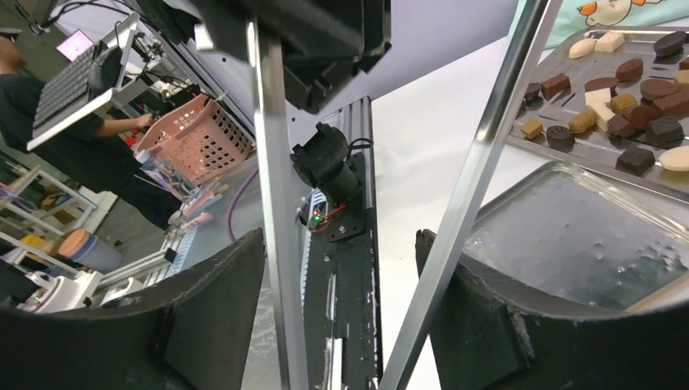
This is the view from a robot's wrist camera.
Is the spot at 249,126 more in the foreground than the spot at 66,206? (Y/N)
Answer:
Y.
If I'm looking through this camera, how far away is the spot at 474,313? Tell me briefly.
Answer:
About 0.080 meters.
camera to the spot at 400,223 longer than camera to the spot at 470,336? (Y/N)
Answer:
Y.
Out of the spot at 166,331 and the spot at 244,276, which is closer in? Answer in a sentence.
Answer:
Pretty sure it's the spot at 166,331.
